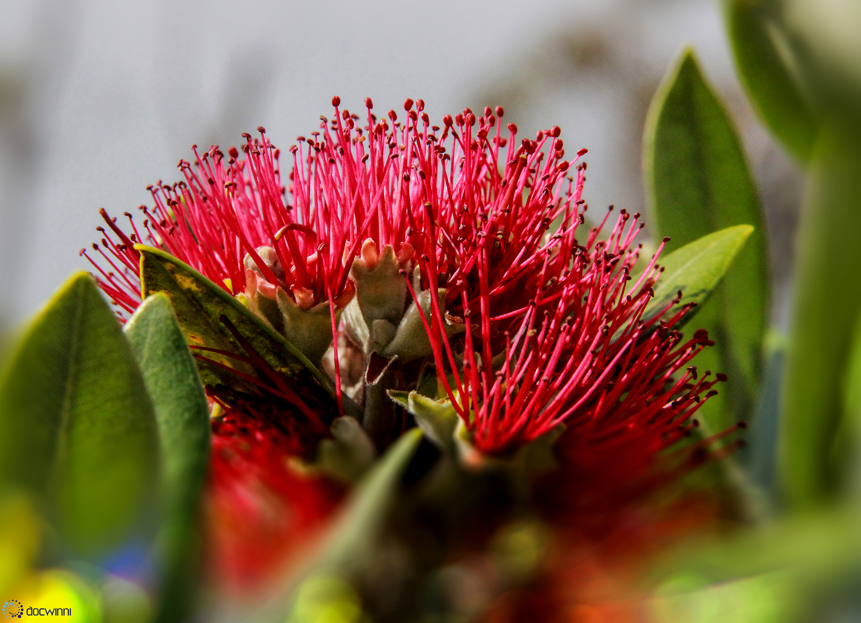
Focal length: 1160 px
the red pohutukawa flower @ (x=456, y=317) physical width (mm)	78
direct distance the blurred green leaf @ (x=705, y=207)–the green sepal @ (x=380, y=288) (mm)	51
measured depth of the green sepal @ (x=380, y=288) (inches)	5
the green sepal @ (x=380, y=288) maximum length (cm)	1
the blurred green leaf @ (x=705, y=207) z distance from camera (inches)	6
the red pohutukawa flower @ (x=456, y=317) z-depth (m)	0.14
